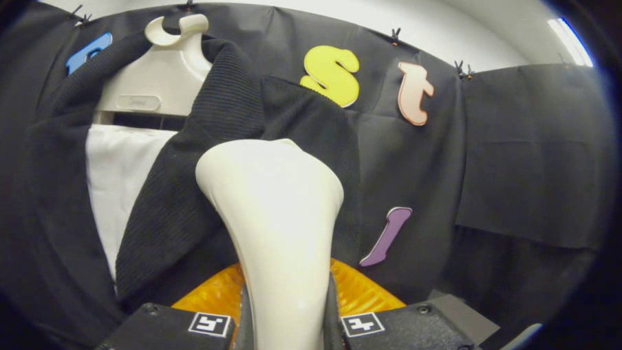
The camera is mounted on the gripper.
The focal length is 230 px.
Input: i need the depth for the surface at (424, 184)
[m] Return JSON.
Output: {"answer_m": 0.771}
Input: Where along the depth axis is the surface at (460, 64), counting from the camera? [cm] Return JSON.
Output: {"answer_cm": 77.3}
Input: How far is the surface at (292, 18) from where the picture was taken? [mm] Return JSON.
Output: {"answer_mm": 559}
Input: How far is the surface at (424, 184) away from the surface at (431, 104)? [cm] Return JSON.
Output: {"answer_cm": 35.0}
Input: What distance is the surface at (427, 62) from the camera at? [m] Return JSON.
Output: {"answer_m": 0.721}
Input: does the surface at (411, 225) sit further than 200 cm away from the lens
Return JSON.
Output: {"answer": false}
